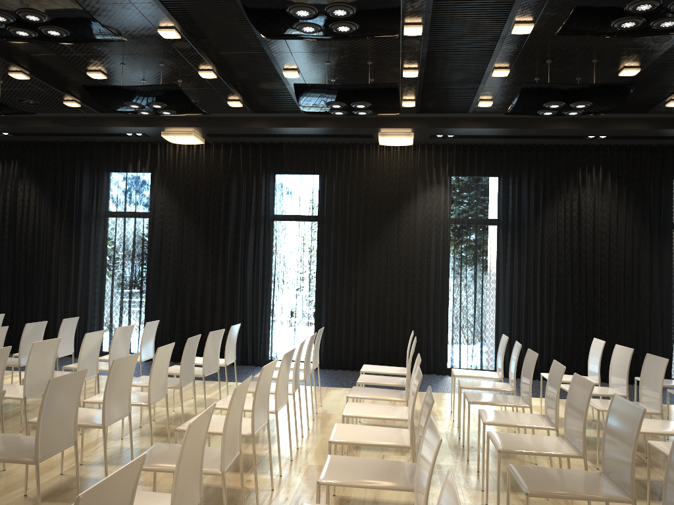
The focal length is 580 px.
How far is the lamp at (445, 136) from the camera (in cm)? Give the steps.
Endpoints: (430, 136), (456, 136)
Actual span ≈ 37.8 cm
Span in the image = 456 - 430 = 26 px
Distance = focal length · actual span / span in the image = 580 · 37.8 / 26 = 843.2 cm
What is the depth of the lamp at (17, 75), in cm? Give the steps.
Endpoints: (7, 73), (30, 76)
Actual span ≈ 26.0 cm
Span in the image = √((30 - 7)² + (76 - 73)²) = 23 px
Distance = focal length · actual span / span in the image = 580 · 26.0 / 23 = 655.7 cm
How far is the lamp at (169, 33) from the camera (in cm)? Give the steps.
Endpoints: (158, 33), (179, 33)
Actual span ≈ 19.5 cm
Span in the image = 179 - 158 = 21 px
Distance = focal length · actual span / span in the image = 580 · 19.5 / 21 = 538.6 cm
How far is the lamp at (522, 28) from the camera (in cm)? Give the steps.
Endpoints: (512, 28), (533, 28)
Actual span ≈ 18.3 cm
Span in the image = 533 - 512 = 21 px
Distance = focal length · actual span / span in the image = 580 · 18.3 / 21 = 505.4 cm
